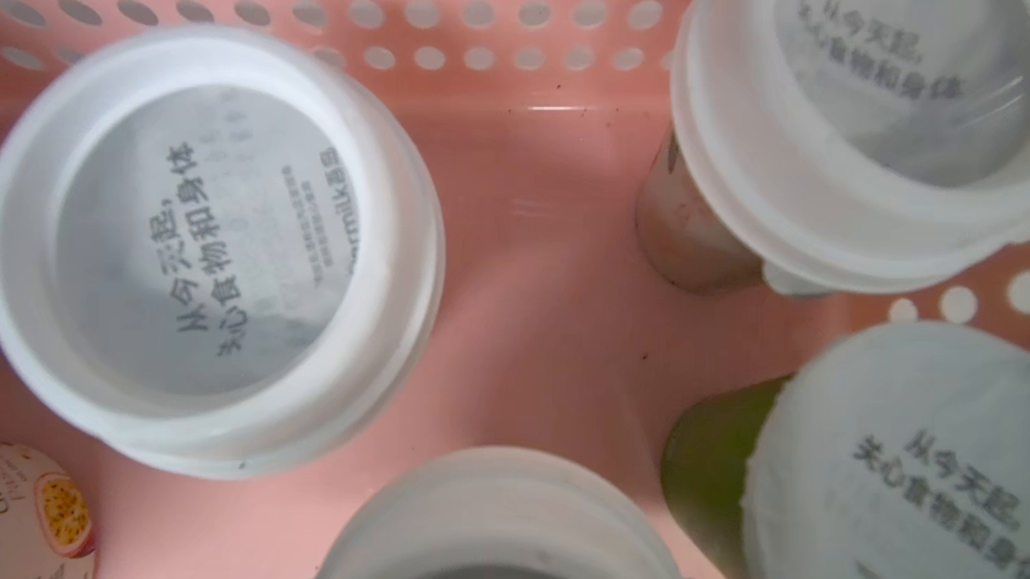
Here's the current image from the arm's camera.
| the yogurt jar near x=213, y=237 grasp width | 2.8 inches |
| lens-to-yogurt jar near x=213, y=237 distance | 3.2 inches |
